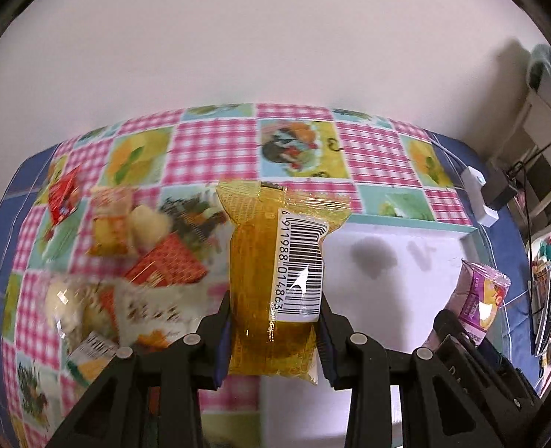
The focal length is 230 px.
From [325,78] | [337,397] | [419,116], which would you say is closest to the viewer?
[337,397]

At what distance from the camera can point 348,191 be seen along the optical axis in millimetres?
269

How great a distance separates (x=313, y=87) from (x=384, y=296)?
0.325 meters

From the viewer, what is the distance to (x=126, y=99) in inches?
11.48

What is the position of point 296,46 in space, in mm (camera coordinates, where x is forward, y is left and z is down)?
(263, -32, -267)

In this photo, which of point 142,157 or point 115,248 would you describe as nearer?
point 115,248

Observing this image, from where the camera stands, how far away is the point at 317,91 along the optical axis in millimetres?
330

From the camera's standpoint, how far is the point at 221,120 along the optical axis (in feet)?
1.029

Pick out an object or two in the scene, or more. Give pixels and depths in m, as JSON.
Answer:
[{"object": "yellow packet", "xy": [273, 280], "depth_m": 0.087}, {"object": "checked tablecloth", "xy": [218, 147], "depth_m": 0.287}]

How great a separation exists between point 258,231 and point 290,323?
0.133ft

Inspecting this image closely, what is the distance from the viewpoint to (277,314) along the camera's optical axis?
0.085 meters

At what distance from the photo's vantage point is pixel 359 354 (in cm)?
6.6

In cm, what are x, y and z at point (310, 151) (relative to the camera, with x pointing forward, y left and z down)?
(29.5, -4.7, -9.8)

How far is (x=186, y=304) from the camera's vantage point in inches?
6.68

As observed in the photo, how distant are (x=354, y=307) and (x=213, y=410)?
0.159 meters

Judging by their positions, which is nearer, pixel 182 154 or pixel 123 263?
pixel 123 263

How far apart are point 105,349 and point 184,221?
15.7 centimetres

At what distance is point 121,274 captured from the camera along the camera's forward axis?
19.6cm
